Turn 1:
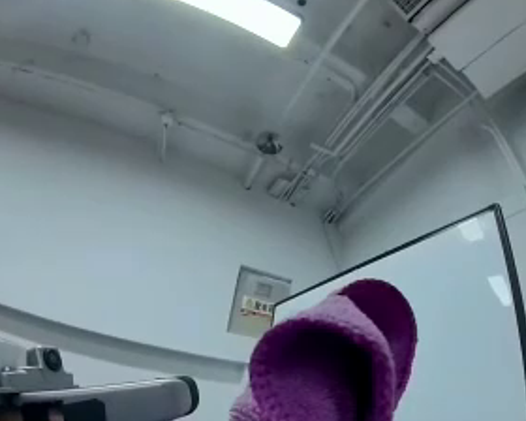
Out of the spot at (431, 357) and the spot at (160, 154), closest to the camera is the spot at (431, 357).
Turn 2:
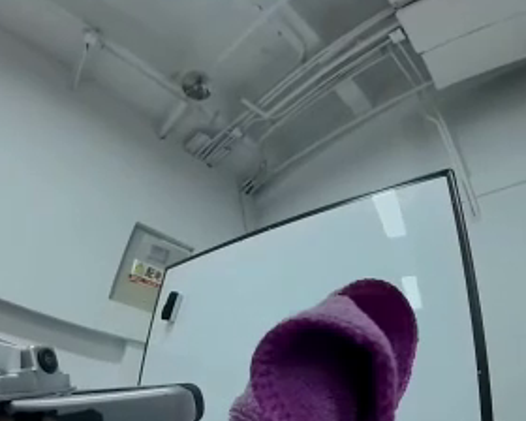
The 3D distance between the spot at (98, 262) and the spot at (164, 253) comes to 0.46m.
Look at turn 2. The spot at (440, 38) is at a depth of 1.29m.
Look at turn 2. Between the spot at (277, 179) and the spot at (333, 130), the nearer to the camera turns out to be the spot at (333, 130).
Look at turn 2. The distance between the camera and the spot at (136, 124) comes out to 2.38m.
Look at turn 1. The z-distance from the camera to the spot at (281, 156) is 2.52m.
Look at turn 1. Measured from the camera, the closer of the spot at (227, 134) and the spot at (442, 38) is the spot at (442, 38).
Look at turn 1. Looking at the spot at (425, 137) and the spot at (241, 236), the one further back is the spot at (241, 236).
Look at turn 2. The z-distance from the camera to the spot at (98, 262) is 1.79m.
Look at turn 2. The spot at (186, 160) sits 2.57m from the camera.
